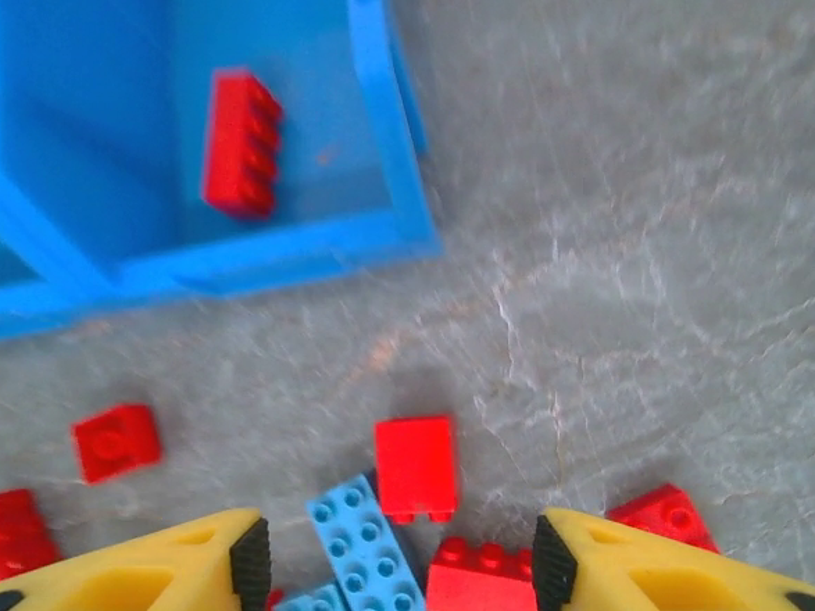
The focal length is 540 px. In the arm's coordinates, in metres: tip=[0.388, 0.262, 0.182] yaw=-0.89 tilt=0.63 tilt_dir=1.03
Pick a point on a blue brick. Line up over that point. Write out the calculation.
Blue brick: at (367, 553)
Where the gripper would land: (485, 450)
Error right in the image: about -0.051 m
Error up in the image: about -0.044 m
Image right, in the arm's axes = (cos(yaw), sin(yaw)) = (cos(-0.89), sin(-0.89)) = (0.629, -0.777)
Image up, in the arm's axes = (-sin(yaw), cos(yaw)) = (0.777, 0.629)
Move = error right * image right + error up * image up = -0.051 * (0.629, -0.777) + (-0.044) * (0.777, 0.629) = (-0.066, 0.012) m
Target = tip + move = (0.388, 0.262) + (-0.066, 0.012) = (0.322, 0.274) m
Distance to move = sqrt((-0.066)^2 + 0.012^2) = 0.067 m
Lined up to begin with (within 0.02 m)? 0.067 >= 0.02, so no
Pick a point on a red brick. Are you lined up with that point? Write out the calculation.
Red brick: at (415, 468)
Where the gripper would land: (485, 450)
Error right in the image: about -0.026 m
Error up in the image: about -0.005 m
Image right, in the arm's axes = (cos(yaw), sin(yaw)) = (cos(-0.89), sin(-0.89)) = (0.629, -0.777)
Image up, in the arm's axes = (-sin(yaw), cos(yaw)) = (0.777, 0.629)
Move = error right * image right + error up * image up = -0.026 * (0.629, -0.777) + (-0.005) * (0.777, 0.629) = (-0.020, 0.017) m
Target = tip + move = (0.388, 0.262) + (-0.020, 0.017) = (0.368, 0.279) m
Distance to move = sqrt((-0.020)^2 + 0.017^2) = 0.026 m
Lined up (within 0.02 m)? 0.026 >= 0.02, so no
